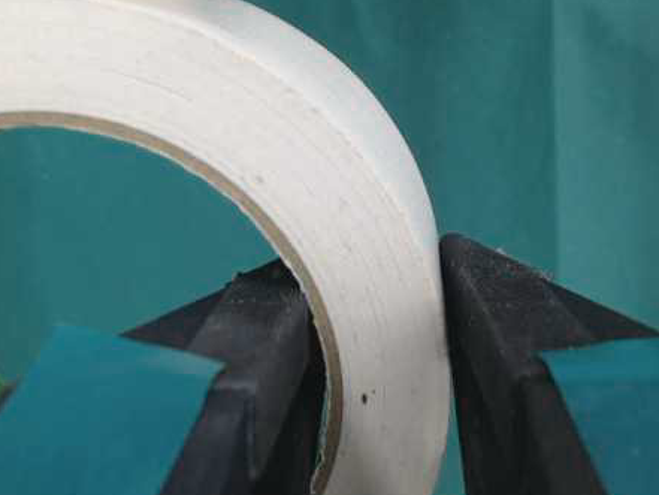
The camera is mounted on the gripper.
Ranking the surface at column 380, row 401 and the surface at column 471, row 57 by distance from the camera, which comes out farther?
surface at column 471, row 57
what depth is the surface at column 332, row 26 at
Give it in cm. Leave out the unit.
33.5
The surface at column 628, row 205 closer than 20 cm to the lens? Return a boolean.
False
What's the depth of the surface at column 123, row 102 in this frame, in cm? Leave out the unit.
11.5
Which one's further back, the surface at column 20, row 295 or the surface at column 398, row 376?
surface at column 20, row 295
